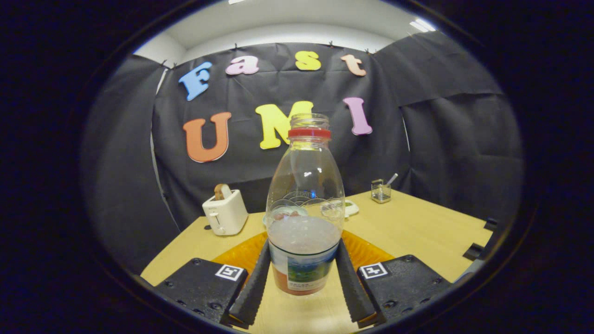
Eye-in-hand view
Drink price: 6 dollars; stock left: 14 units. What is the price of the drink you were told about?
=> The drink costs 6 dollars.
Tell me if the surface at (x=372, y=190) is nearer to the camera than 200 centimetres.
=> yes
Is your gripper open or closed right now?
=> My gripper is open, with its two fingers apart on either side of the bottle.
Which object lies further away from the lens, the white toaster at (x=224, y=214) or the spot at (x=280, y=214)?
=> white toaster
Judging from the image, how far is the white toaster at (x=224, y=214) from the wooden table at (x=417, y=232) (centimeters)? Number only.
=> 67.4
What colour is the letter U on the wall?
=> The letter U is orange.
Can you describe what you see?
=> I see a clear bottle with a label between my gripper fingers, a light wooden table with a white toaster on it, and a black cloth backdrop with colourful letters reading "Fast UMI".
